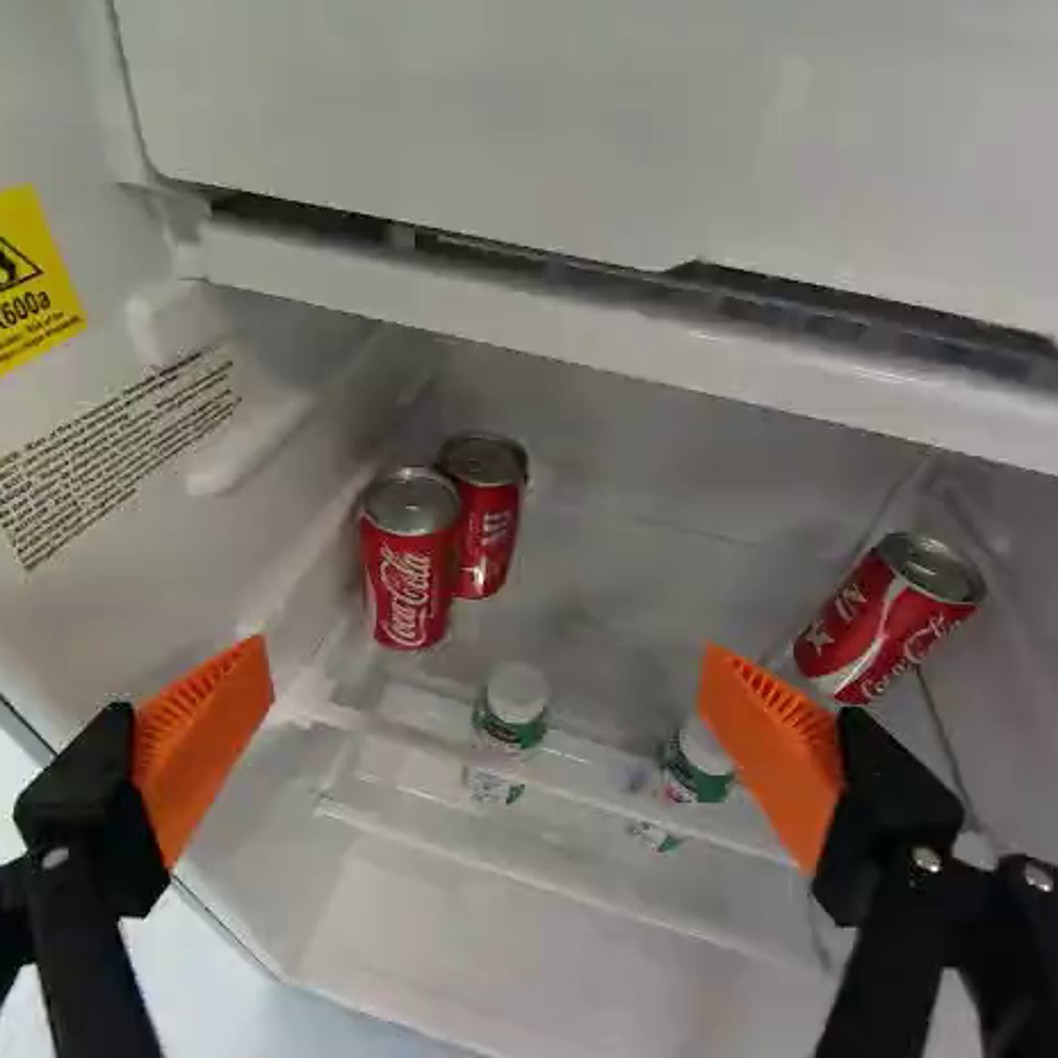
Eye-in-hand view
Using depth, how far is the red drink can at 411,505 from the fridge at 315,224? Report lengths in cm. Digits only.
16.0
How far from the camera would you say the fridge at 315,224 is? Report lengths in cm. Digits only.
14.7
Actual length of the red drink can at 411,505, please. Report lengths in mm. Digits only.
110
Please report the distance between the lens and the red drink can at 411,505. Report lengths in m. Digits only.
0.291
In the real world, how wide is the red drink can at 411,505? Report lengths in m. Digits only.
0.051
